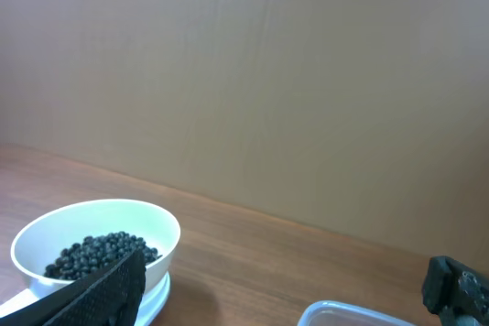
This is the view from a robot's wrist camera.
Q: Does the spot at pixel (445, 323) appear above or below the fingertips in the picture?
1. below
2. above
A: 1
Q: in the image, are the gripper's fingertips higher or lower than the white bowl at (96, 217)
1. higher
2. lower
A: 2
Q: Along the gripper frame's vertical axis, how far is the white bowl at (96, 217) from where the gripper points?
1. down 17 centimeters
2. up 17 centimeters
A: 1
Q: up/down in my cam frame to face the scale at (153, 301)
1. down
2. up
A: 1
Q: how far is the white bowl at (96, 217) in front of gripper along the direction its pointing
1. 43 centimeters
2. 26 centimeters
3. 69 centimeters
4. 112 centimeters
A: 2
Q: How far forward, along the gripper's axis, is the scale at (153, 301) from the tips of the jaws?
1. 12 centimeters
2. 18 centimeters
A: 2
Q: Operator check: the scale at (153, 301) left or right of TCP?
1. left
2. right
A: 1
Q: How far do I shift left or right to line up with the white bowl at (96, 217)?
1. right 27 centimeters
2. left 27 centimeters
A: 2
